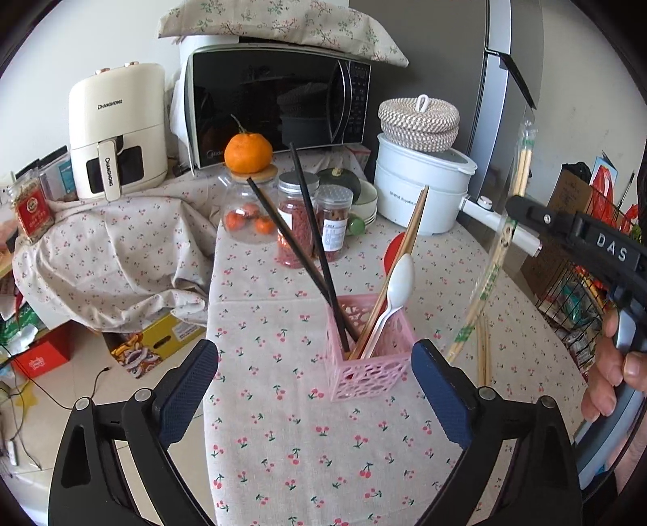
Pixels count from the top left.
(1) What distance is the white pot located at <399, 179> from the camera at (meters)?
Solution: 0.459m
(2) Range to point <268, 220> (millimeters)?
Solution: 455mm
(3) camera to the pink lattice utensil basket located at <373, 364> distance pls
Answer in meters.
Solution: 0.200m
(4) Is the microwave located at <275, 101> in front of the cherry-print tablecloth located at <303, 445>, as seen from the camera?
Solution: no
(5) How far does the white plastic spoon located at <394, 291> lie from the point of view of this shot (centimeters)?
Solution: 21.4cm
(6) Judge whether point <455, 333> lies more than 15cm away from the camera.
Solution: yes
